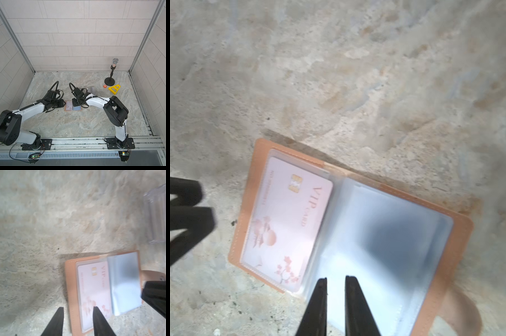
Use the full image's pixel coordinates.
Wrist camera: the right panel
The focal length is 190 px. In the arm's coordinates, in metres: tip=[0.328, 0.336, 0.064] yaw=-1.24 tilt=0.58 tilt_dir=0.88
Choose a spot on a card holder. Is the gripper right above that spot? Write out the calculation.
Card holder: at (248, 203)
Going straight down, the gripper lands at: (355, 255)
Error right in the picture ≈ -0.096 m
Error up in the picture ≈ 0.034 m
Picture right, in the arm's axes = (cos(yaw), sin(yaw)) = (cos(-1.24), sin(-1.24)) = (0.325, -0.946)
Picture up, in the arm's axes = (-sin(yaw), cos(yaw)) = (0.946, 0.325)
Move = error right * picture right + error up * picture up = -0.096 * (0.325, -0.946) + 0.034 * (0.946, 0.325) = (0.001, 0.102) m
Goal = tip + move = (0.328, 0.336) + (0.001, 0.102) = (0.329, 0.438) m
Distance to move = sqrt(0.001^2 + 0.102^2) = 0.102 m
Lined up (within 0.02 m)? 0.102 >= 0.02, so no
